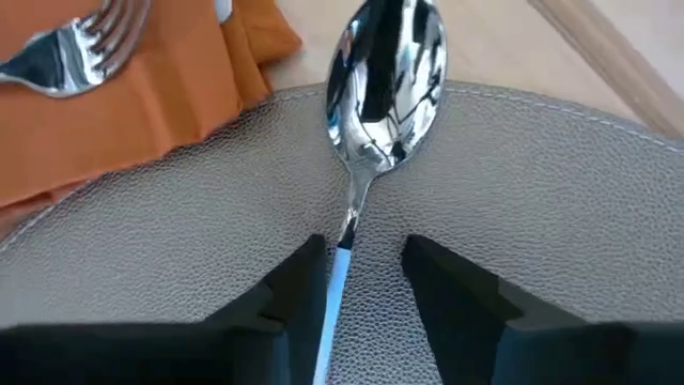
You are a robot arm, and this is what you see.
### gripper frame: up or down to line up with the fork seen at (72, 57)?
Up.

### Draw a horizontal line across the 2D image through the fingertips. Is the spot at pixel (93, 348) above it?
No.

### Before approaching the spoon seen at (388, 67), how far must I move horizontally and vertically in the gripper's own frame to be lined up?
Right by 0.002 m, up by 0.054 m.

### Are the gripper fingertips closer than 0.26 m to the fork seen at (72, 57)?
Yes.

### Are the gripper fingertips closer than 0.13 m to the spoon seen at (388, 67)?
Yes.

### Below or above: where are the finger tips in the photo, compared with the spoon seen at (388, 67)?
Below.

